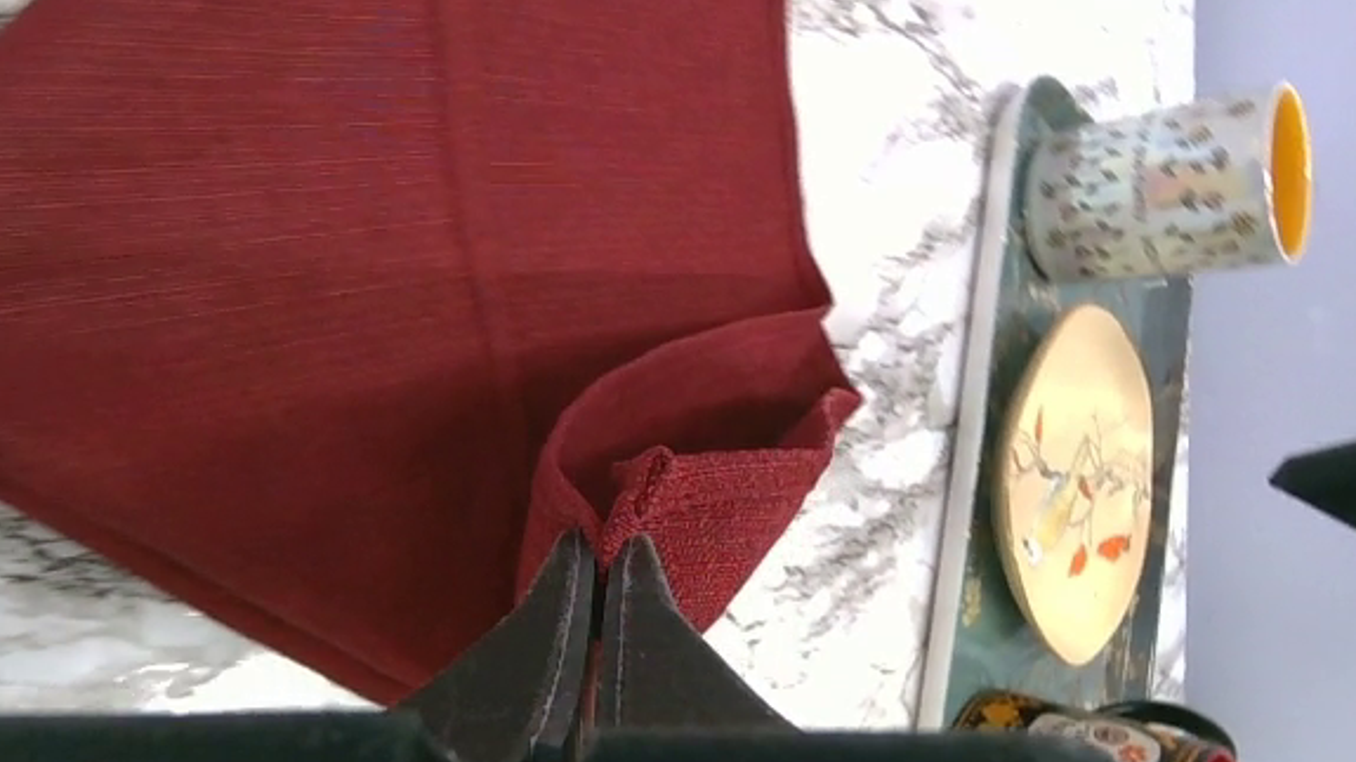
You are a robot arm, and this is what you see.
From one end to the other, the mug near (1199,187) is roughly 142 mm.
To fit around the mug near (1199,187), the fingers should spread 83 mm.
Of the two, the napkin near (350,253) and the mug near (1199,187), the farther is the mug.
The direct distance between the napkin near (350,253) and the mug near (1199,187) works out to 405 mm.
